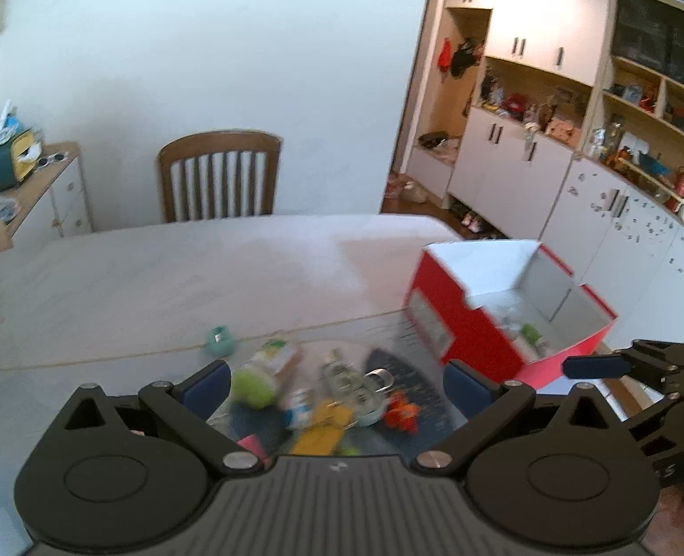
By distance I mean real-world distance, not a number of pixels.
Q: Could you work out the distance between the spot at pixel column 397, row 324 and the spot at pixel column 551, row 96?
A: ~247 cm
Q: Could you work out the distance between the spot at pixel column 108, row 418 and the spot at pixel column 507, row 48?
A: ~268 cm
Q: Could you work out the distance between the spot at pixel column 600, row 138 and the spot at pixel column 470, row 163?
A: ~109 cm
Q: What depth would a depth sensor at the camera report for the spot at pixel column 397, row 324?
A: ~45 cm
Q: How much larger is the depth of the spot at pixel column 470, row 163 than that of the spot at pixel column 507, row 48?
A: ~62 cm
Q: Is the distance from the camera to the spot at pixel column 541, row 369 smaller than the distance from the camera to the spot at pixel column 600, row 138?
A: Yes
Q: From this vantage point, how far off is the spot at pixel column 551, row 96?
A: ~182 cm
